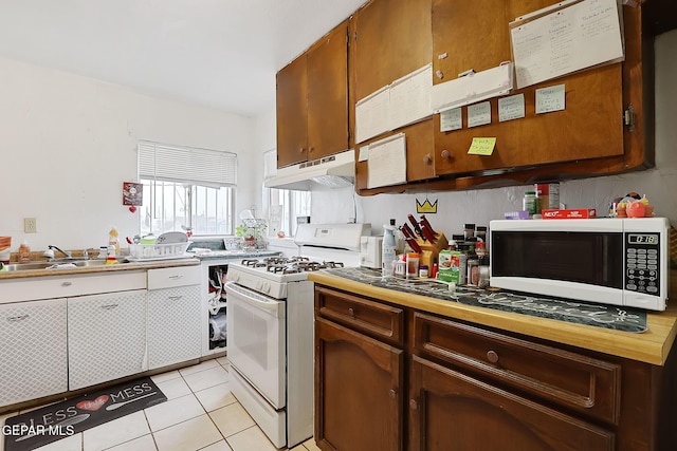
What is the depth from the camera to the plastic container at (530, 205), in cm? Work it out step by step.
Edges: (529, 191), (530, 217)
True size parallel to the image plane ≈ 9.7 cm
Size in pixels = √((530 − 529)² + (217 − 191)²) = 26 px
Focal length ≈ 310 px
Depth = focal length × true size ÷ size in pixels = 310 × 9.7 ÷ 26 = 115.7 cm
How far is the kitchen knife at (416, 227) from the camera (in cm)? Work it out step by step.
Edges: (409, 213), (422, 238)
True size parallel to the image plane ≈ 13.7 cm
Size in pixels = √((422 − 409)² + (238 − 213)²) = 28 px
Depth = focal length × true size ÷ size in pixels = 310 × 13.7 ÷ 28 = 151.7 cm
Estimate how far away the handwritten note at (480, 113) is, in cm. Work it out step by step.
Edges: (480, 102), (480, 126)
True size parallel to the image plane ≈ 8.8 cm
Size in pixels = 126 − 102 = 24 px
Depth = focal length × true size ÷ size in pixels = 310 × 8.8 ÷ 24 = 113.7 cm
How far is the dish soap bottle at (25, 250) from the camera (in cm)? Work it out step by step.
Edges: (24, 241), (24, 262)
True size parallel to the image plane ≈ 16.0 cm
Size in pixels = 262 − 241 = 21 px
Depth = focal length × true size ÷ size in pixels = 310 × 16.0 ÷ 21 = 236.2 cm
